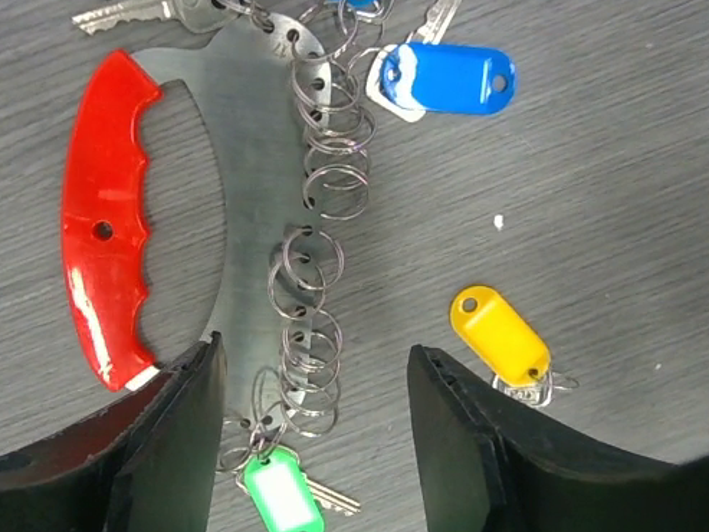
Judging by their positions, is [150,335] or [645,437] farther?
[645,437]

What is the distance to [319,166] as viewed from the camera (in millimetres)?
200

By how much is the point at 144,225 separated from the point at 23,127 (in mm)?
50

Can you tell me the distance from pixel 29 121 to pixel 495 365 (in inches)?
7.47

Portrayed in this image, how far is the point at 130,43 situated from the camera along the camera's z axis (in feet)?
0.607

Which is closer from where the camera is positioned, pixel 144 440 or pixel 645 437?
pixel 144 440

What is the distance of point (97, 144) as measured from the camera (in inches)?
7.29

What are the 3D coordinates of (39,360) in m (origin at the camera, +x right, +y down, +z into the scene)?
(-0.116, 0.035, 0.201)

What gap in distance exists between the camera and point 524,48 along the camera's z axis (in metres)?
0.204

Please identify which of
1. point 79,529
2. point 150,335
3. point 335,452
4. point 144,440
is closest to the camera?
point 79,529

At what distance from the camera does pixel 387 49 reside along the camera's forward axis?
196 millimetres

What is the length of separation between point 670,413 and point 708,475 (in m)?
0.236

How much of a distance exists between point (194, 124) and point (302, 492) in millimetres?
146

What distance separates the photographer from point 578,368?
0.233 metres

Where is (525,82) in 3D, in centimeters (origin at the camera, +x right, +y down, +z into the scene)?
(6.1, -6.5, 20.6)

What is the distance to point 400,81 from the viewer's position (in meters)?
0.197

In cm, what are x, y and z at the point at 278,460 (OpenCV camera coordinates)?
(-3.0, 7.7, 21.9)

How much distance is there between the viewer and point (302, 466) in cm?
22.5

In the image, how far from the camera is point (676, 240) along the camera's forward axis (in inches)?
8.96

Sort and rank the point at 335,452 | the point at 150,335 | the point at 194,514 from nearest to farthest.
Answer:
the point at 194,514 → the point at 150,335 → the point at 335,452

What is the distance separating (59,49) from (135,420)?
146 mm

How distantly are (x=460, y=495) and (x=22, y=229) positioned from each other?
17.2cm

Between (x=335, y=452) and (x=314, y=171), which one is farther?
(x=335, y=452)
